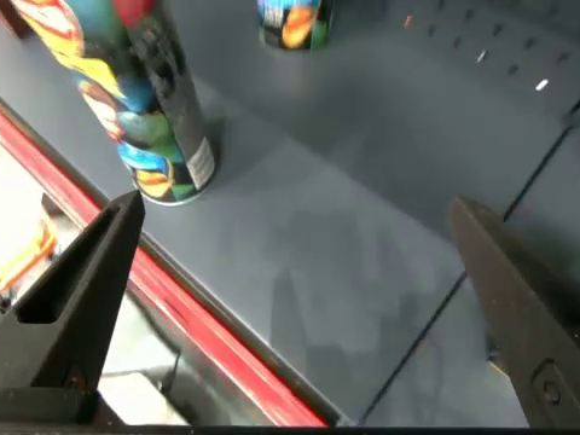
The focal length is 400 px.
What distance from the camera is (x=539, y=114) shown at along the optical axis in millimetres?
356

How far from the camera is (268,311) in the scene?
0.264m

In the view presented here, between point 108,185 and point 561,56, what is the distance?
1.257ft

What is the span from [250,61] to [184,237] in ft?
0.643

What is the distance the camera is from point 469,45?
0.364 meters

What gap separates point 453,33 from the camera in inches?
14.39

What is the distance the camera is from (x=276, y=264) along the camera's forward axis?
28.1cm

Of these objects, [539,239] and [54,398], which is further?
[539,239]

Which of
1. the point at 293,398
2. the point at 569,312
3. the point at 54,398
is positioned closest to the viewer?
the point at 54,398

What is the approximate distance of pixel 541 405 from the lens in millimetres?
81

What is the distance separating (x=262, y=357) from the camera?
254 mm

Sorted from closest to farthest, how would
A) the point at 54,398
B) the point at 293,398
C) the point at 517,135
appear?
the point at 54,398 → the point at 293,398 → the point at 517,135

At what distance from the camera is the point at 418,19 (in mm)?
377

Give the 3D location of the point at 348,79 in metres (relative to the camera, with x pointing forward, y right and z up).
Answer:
(0.372, 0.055, 0.130)

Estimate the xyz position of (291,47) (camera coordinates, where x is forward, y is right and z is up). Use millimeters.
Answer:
(383, 1, 166)

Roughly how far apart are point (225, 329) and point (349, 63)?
27.5 centimetres

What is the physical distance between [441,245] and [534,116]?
0.165 meters

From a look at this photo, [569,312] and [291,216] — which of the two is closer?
[569,312]

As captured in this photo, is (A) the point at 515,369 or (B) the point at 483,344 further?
(B) the point at 483,344

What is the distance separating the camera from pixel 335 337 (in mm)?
257

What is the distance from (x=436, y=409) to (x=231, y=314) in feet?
0.456

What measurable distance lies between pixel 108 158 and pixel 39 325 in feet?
0.930

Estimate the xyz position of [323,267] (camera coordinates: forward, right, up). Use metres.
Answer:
(0.281, 0.023, -0.036)
